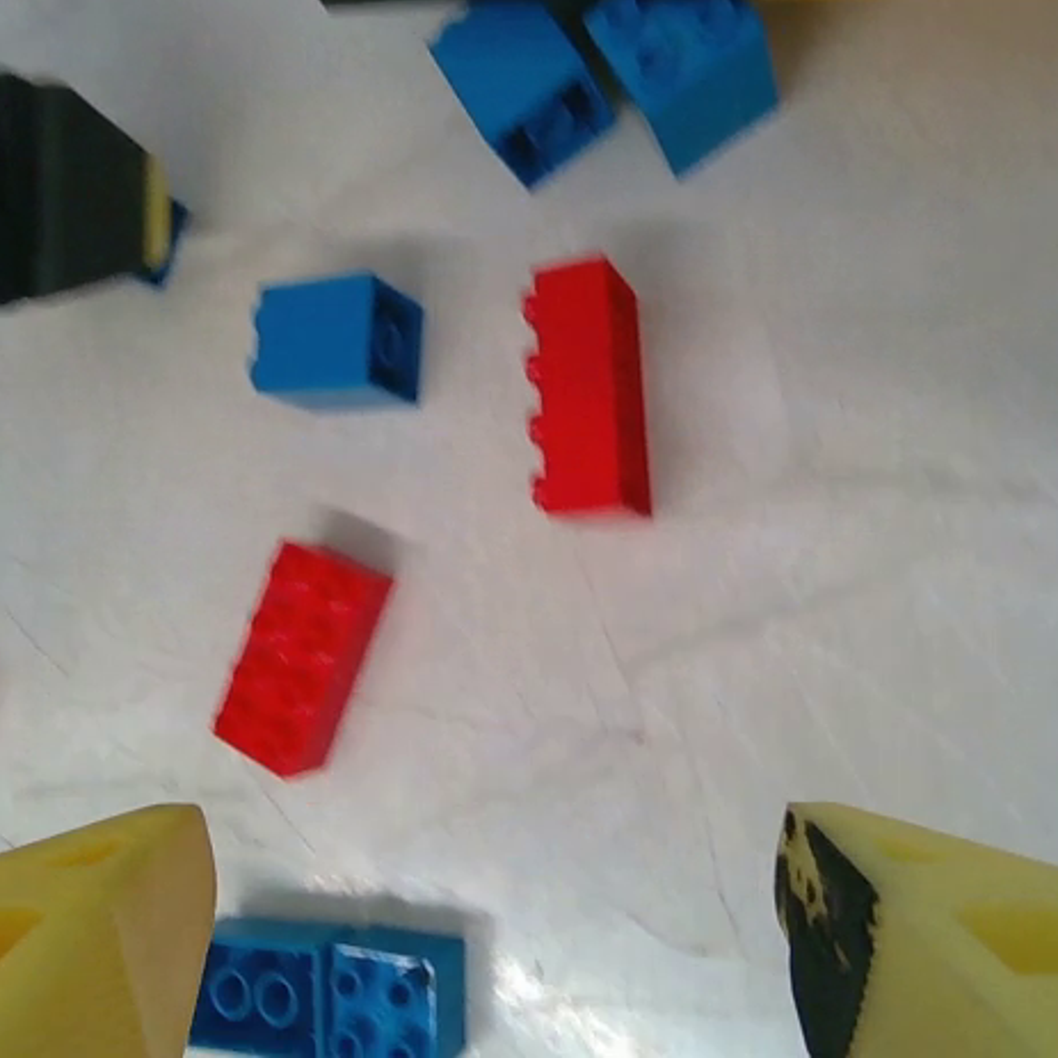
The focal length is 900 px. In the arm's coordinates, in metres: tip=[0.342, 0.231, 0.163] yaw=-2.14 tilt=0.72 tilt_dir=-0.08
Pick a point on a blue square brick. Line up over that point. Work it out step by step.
Blue square brick: pixel (339, 339)
Where the gripper would land: (713, 735)
Gap right in the image: about -0.091 m
Gap up in the image: about 0.108 m
Image right, in the arm's axes = (cos(yaw), sin(yaw)) = (cos(-2.14), sin(-2.14)) = (-0.539, -0.842)
Image up, in the arm's axes = (-sin(yaw), cos(yaw)) = (0.842, -0.539)
Move = gap right * image right + gap up * image up = -0.091 * (-0.539, -0.842) + 0.108 * (0.842, -0.539) = (0.140, 0.018) m
New position = tip + move = (0.342, 0.231) + (0.140, 0.018) = (0.482, 0.249) m
Length of the move = sqrt(0.140^2 + 0.018^2) = 0.141 m
Lined up before moving (within 0.02 m)? 0.141 >= 0.02, so no
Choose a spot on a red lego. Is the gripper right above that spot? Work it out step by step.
Red lego: pixel (318, 611)
Where the gripper would land: (713, 735)
Gap right in the image: about -0.106 m
Gap up in the image: about 0.034 m
Image right, in the arm's axes = (cos(yaw), sin(yaw)) = (cos(-2.14), sin(-2.14)) = (-0.539, -0.842)
Image up, in the arm's axes = (-sin(yaw), cos(yaw)) = (0.842, -0.539)
Move = gap right * image right + gap up * image up = -0.106 * (-0.539, -0.842) + 0.034 * (0.842, -0.539) = (0.086, 0.071) m
New position = tip + move = (0.342, 0.231) + (0.086, 0.071) = (0.428, 0.302) m
Length of the move = sqrt(0.086^2 + 0.071^2) = 0.112 m
Lined up (within 0.02 m)? 0.112 >= 0.02, so no
